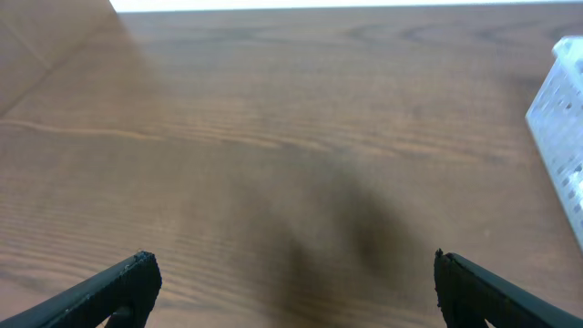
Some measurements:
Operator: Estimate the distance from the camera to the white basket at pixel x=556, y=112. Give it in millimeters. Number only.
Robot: 284
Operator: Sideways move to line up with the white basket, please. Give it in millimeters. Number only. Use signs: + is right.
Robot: +254
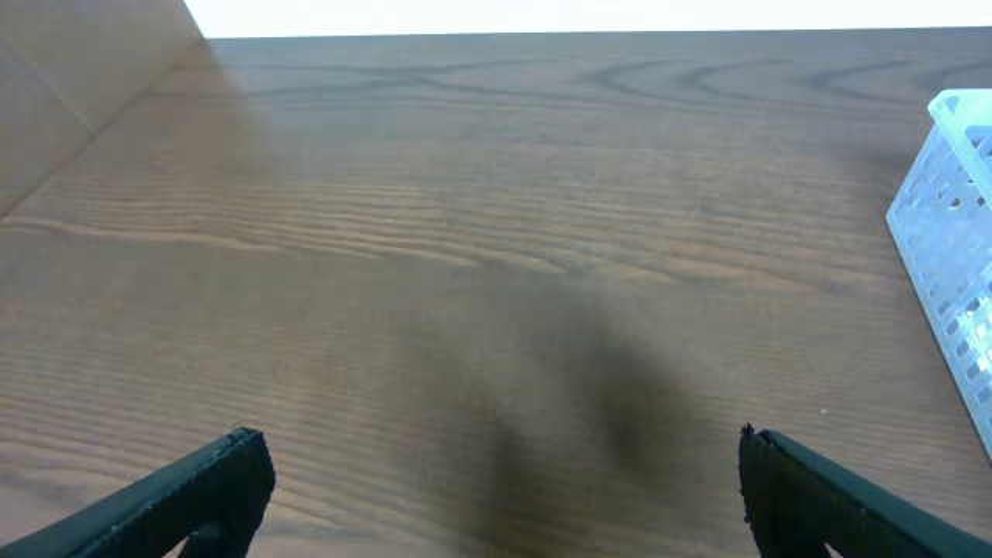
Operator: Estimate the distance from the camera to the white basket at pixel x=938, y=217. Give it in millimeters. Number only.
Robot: 287
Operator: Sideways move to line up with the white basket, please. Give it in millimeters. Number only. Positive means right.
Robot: +253
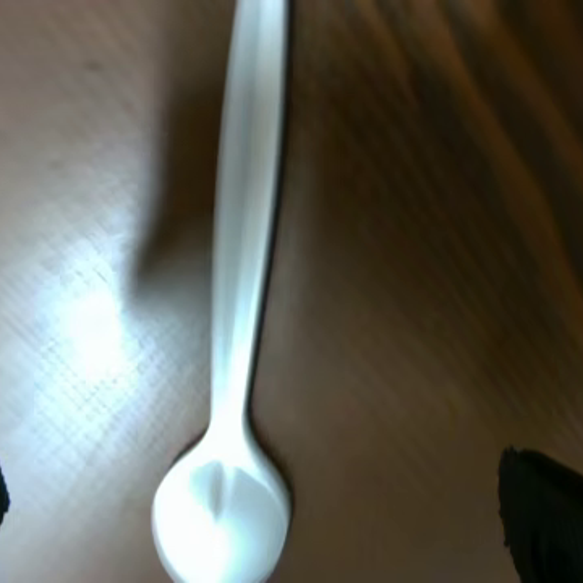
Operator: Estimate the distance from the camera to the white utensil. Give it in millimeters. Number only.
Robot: 144
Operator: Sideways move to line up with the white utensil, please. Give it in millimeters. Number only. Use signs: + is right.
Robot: -6
